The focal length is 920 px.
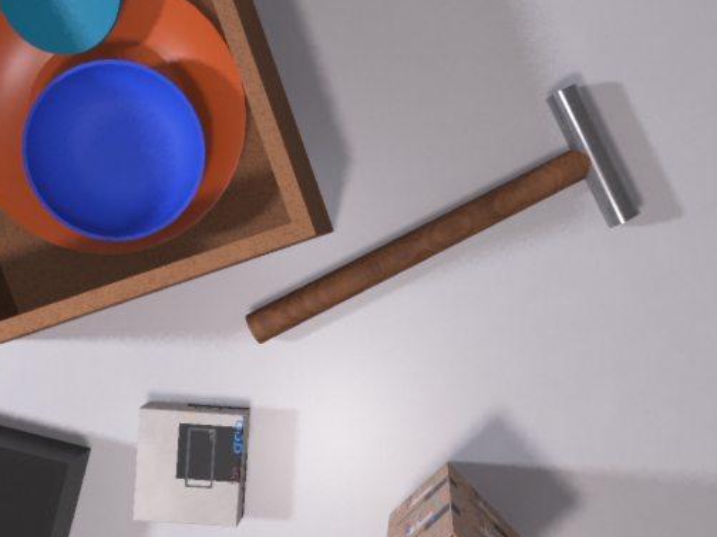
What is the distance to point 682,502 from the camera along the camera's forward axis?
0.713m

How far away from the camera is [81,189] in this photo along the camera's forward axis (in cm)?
71.7

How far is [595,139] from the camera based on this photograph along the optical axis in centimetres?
67.7

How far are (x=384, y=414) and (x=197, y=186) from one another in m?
0.225

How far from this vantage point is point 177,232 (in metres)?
0.712

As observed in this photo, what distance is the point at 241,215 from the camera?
72.3 centimetres

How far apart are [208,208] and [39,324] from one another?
0.153 metres

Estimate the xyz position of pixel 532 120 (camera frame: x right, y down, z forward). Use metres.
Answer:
(0.135, -0.116, 0.705)

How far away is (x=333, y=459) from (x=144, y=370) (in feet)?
0.533

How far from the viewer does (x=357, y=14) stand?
2.330 ft

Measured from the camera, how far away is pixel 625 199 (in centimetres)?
67.8

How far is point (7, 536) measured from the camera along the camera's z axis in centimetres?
75.0

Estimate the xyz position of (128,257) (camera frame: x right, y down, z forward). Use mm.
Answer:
(-174, -8, 731)
